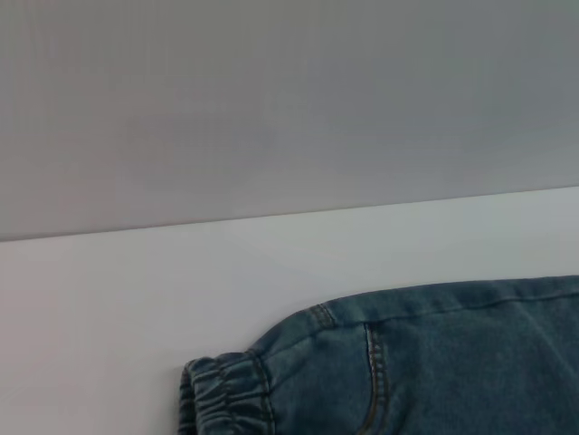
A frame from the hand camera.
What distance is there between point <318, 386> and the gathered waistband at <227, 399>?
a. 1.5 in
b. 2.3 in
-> b
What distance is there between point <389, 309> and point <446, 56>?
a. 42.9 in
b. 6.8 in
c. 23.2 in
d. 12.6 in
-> b
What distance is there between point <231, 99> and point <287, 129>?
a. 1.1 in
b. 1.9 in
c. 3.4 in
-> b
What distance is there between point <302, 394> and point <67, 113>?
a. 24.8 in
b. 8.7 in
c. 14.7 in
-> b
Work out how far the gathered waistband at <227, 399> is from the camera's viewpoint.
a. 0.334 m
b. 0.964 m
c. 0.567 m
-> a
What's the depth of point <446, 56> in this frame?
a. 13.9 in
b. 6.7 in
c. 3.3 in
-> a
